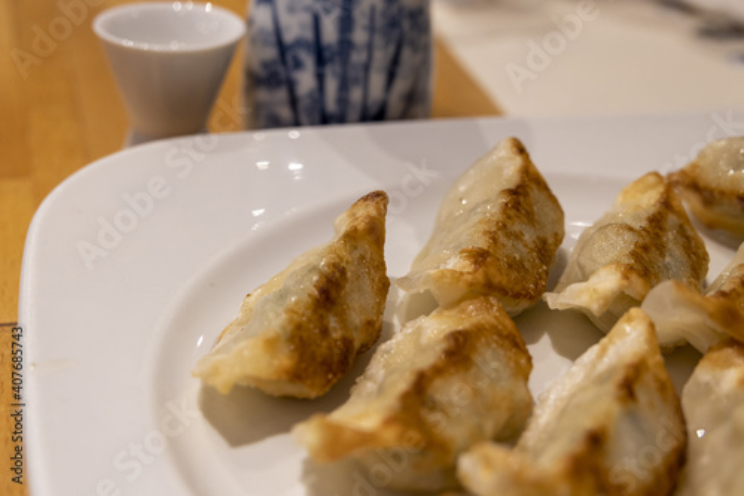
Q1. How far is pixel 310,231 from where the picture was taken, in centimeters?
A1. 45.1

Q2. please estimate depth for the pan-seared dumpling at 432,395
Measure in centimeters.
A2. 33.8

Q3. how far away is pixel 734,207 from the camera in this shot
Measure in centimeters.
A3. 45.8

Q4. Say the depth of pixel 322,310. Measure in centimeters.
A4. 36.8

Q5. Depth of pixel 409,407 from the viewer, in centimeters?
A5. 33.1

